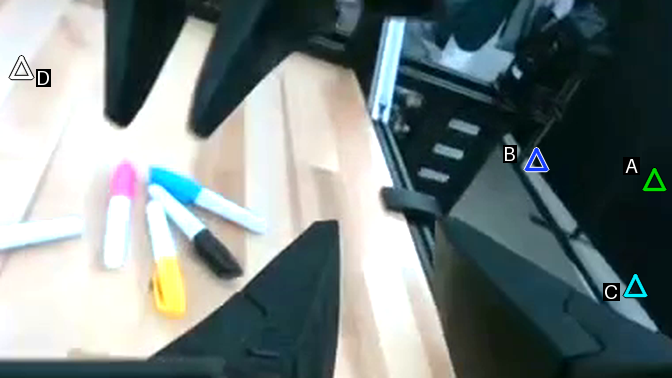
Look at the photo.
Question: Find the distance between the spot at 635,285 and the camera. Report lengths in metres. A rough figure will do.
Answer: 2.2 m.

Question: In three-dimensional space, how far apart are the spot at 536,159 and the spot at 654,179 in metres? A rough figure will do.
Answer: 0.7 m.

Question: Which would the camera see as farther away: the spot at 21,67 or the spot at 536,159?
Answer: The spot at 536,159.

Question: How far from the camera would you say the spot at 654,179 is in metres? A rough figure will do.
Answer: 2.2 m.

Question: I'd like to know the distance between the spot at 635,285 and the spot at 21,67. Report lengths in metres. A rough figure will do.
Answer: 2.3 m.

